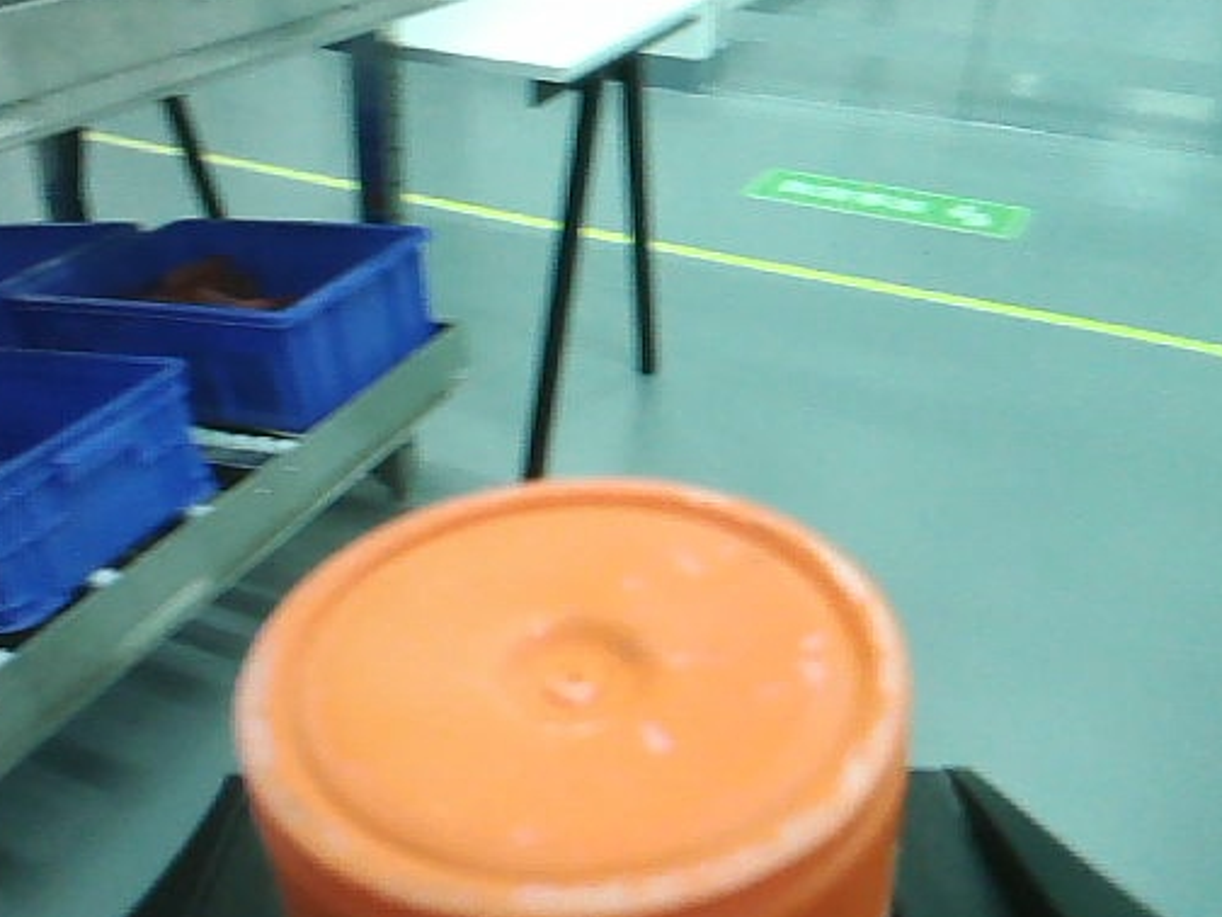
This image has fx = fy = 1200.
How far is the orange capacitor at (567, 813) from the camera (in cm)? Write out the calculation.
Real size: about 4.3 cm
Edge pixels: (255, 813), (903, 813)
Size in pixels = 903 - 255 = 648 px
Distance from the camera = focal length * real size / size in pixels = 1200 * 4.3 / 648 = 8.0 cm
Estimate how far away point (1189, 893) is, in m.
1.369
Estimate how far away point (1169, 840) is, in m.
1.399
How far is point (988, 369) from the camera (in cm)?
254.2
